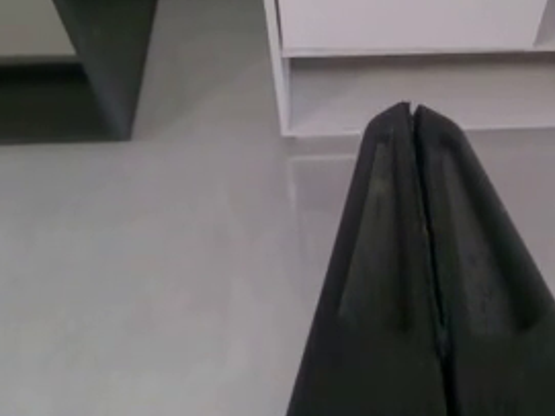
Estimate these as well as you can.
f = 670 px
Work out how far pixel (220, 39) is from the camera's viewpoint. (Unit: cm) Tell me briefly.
The photo places pixel (220, 39) at a depth of 82.4 centimeters.
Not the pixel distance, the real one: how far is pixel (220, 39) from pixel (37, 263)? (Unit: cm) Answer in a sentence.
A string stretched from pixel (220, 39) to pixel (37, 263) would measure 33.3 centimeters.
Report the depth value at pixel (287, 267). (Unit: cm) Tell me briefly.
Pixel (287, 267) is at a depth of 66.6 centimeters.
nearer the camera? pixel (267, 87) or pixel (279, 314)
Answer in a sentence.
For pixel (267, 87) versus pixel (279, 314), closer to the camera is pixel (279, 314).
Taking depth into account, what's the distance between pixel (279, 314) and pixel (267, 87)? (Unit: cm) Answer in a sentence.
In the real scene, pixel (279, 314) and pixel (267, 87) are separated by 28.2 centimeters, point to point.
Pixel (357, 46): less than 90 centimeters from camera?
yep
